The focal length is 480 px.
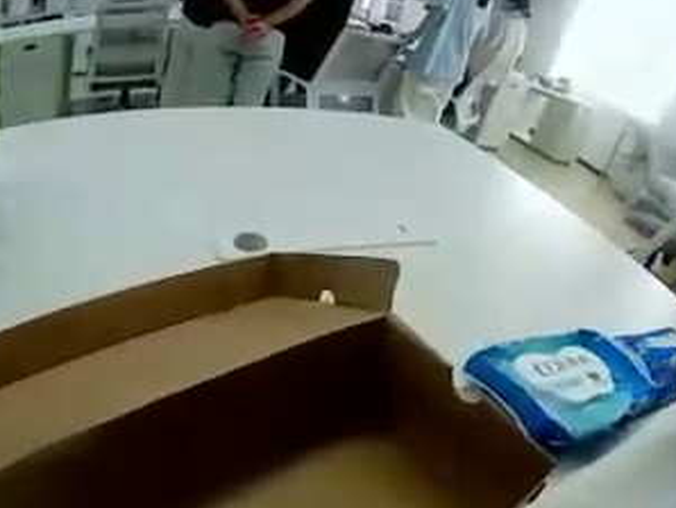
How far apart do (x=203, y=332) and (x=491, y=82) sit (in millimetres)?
3334

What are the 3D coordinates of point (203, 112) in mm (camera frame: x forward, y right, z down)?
(942, -286, -300)

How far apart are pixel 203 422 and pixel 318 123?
2.735ft

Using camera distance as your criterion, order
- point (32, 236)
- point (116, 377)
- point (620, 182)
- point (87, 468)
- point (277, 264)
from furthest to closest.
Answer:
point (620, 182), point (32, 236), point (277, 264), point (116, 377), point (87, 468)

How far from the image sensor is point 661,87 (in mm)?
3545

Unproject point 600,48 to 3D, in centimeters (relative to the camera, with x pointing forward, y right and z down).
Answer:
(401.1, 245.6, -222.7)

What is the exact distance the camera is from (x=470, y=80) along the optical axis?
2867 mm

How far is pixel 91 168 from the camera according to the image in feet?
2.138

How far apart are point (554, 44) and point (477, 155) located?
4.289 metres

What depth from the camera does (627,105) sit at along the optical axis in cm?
386.9

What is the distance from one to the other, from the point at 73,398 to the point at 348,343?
0.588 ft

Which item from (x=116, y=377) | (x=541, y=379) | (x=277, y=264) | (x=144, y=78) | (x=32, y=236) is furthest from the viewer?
(x=144, y=78)

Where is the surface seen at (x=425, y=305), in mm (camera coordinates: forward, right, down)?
(499, 92, 54)

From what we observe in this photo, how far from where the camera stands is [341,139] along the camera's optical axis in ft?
3.066

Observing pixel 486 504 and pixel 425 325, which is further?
pixel 425 325

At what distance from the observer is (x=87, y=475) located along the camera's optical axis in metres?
0.209

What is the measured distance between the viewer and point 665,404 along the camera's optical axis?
42.7 centimetres

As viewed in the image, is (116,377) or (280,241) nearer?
(116,377)

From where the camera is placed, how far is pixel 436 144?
3.475 feet

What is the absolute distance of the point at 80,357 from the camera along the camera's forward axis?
32.6 centimetres

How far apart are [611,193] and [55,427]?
4.345m

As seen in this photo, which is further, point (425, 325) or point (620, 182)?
point (620, 182)

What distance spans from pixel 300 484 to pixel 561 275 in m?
0.510
